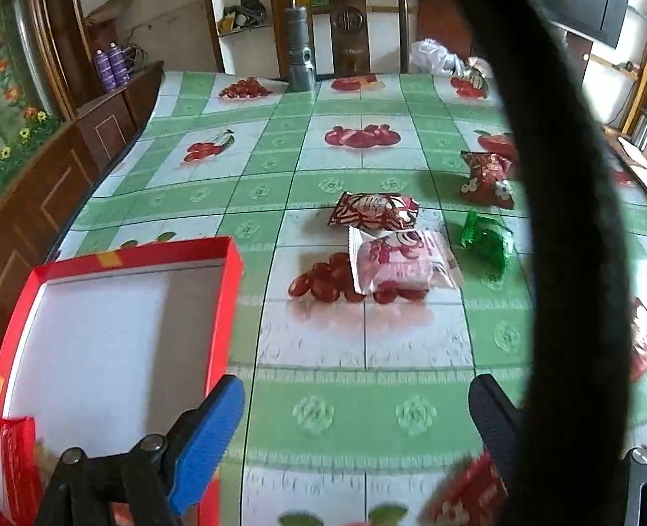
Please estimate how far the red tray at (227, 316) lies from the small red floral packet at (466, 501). Approximately 0.174 meters
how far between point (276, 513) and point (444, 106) Approximately 0.514 meters
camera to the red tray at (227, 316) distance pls Approximately 0.189 meters
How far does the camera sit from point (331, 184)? Approximately 0.293 meters
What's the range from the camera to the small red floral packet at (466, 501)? Approximately 0.114 meters
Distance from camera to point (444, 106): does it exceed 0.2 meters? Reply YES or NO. YES
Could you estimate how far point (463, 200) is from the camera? Approximately 0.265 meters
